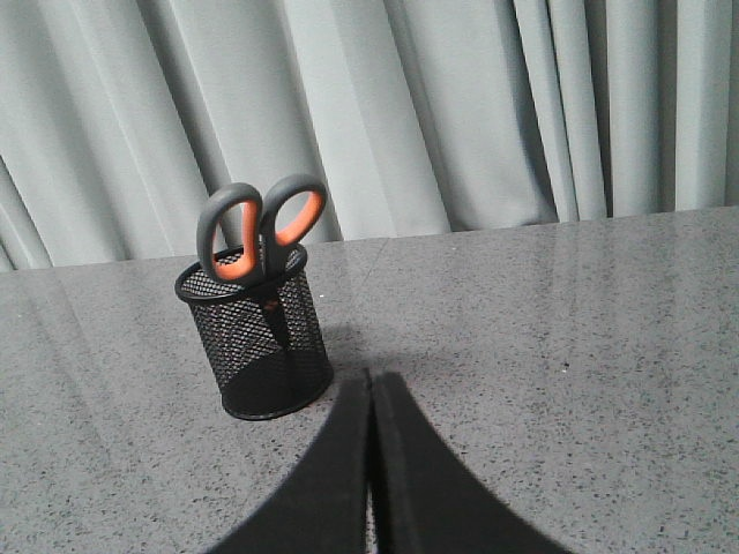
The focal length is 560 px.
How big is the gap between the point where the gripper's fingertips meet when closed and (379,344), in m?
0.327

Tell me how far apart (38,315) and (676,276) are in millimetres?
645

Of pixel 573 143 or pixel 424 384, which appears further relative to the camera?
pixel 573 143

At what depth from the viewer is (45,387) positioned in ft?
1.586

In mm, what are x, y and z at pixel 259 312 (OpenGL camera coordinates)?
(-72, -29, -353)

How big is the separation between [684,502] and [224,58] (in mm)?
572

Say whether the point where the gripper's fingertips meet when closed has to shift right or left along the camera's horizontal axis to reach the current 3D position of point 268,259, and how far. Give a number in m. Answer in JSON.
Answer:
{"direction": "left", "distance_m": 0.064}

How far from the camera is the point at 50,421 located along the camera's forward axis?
1.416 ft

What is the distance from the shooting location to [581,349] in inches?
15.18

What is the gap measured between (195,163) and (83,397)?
13.10 inches

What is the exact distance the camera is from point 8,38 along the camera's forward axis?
2.181 ft

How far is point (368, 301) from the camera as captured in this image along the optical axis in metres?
0.516

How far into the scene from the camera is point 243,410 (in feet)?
1.259

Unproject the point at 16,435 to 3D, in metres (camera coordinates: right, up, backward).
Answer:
(-0.264, -0.126, -0.422)

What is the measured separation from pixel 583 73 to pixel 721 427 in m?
0.378

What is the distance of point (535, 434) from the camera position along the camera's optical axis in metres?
0.321

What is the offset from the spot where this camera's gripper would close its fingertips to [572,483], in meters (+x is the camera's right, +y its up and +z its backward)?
(0.098, -0.077, -0.168)

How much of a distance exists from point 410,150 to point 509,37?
14.9 centimetres

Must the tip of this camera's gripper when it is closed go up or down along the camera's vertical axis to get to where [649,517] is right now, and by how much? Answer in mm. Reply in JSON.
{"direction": "down", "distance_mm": 83}

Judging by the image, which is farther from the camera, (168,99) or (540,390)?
(168,99)

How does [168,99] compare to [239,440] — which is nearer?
[239,440]

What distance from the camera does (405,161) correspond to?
61.7 centimetres

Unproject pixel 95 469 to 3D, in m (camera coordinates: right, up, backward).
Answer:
(-0.180, -0.132, -0.368)

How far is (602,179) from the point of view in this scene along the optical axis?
0.603 meters

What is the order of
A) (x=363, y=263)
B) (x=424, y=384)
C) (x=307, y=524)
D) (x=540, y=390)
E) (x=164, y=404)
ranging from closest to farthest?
1. (x=307, y=524)
2. (x=540, y=390)
3. (x=424, y=384)
4. (x=164, y=404)
5. (x=363, y=263)

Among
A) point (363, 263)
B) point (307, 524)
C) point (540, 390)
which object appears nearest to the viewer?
point (307, 524)

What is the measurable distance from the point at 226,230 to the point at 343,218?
0.531ft
